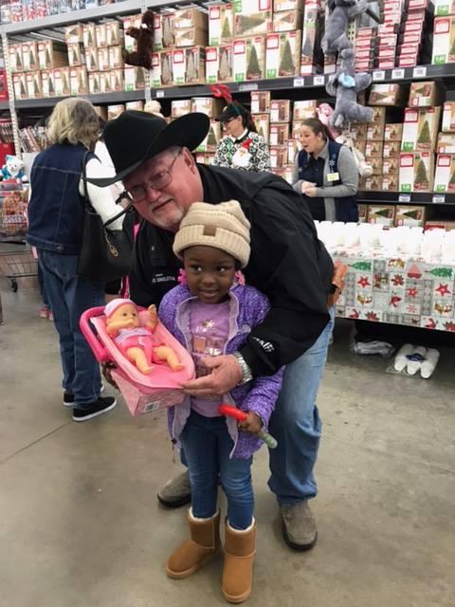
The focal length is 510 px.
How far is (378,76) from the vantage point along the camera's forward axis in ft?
12.7

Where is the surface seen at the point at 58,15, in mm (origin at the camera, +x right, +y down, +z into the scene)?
(-1774, -3017, 5359)

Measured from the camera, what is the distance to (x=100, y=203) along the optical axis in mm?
2338

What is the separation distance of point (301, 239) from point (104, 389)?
6.72ft

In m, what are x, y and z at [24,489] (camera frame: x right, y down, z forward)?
(-0.85, 0.78, 2.14)

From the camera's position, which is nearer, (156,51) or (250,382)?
(250,382)

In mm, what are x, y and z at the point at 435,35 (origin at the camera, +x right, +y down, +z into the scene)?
(1485, -1911, 3648)

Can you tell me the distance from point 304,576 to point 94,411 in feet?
4.83

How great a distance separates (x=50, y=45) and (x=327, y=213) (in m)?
3.70

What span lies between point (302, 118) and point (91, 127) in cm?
236

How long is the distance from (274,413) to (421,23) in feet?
11.3

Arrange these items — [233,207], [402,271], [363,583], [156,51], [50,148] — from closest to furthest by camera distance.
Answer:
1. [233,207]
2. [363,583]
3. [50,148]
4. [402,271]
5. [156,51]

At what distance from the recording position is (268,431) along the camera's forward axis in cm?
173

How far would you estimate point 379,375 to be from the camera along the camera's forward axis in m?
3.11

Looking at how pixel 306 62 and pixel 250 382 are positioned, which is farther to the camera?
pixel 306 62

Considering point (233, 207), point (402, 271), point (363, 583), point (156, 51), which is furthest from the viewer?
point (156, 51)

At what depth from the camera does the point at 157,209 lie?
1.33m

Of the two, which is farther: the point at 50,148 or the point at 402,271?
the point at 402,271

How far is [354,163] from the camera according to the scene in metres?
3.78

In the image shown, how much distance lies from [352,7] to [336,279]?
303 cm

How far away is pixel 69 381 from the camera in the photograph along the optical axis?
2795mm

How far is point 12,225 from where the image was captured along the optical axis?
14.3ft

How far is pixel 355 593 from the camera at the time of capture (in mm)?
1604
